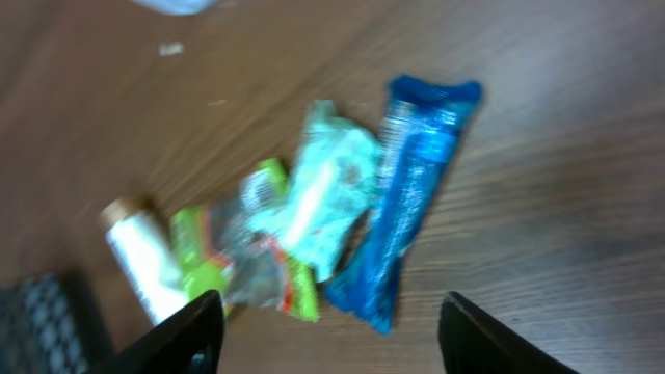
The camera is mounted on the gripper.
How far does the camera sit from the blue wrapper at (430, 109) in millimeters? Number only. 204
You're trying to reach the blue wrapper at (430, 109). Move left or right? right
For the gripper to line up with the blue wrapper at (430, 109), what vertical move in the end effector's frame is needed in millimeters? up by 28
